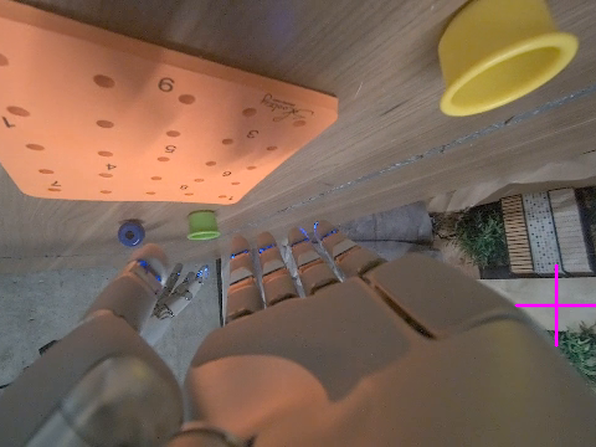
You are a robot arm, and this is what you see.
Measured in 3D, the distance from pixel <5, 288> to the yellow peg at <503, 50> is 105.3 centimetres.
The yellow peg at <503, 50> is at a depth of 13.0 centimetres.
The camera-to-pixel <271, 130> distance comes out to 20.9 centimetres.
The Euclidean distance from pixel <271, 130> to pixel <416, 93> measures 10.8 centimetres.
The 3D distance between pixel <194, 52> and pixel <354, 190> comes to 32.6 centimetres.
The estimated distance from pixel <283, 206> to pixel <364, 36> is 32.2 centimetres.
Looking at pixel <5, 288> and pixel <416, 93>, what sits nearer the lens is pixel <416, 93>.
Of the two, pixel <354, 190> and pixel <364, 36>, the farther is pixel <354, 190>.
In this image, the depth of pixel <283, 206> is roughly 46.0 centimetres.
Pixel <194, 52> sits 13.8 centimetres from the camera.
